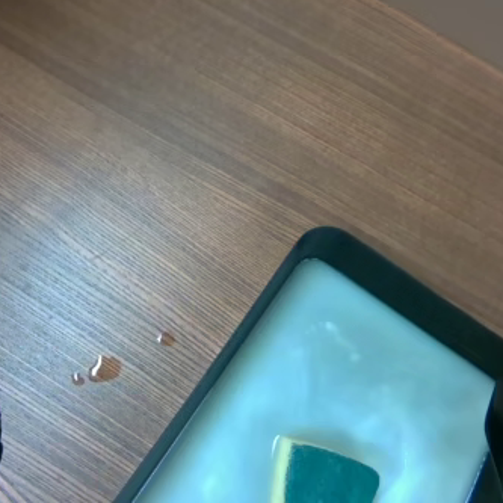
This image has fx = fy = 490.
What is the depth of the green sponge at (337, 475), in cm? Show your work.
True size ≈ 5.7 cm
Edge pixels: (275, 469), (377, 480)
Apparent size = √((377 - 275)² + (480 - 469)²) = 103 px
Depth = focal length × true size / apparent size = 490 × 5.7 / 103 = 27.1 cm
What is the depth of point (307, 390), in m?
0.315
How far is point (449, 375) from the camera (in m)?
0.331
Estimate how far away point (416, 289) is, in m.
0.317
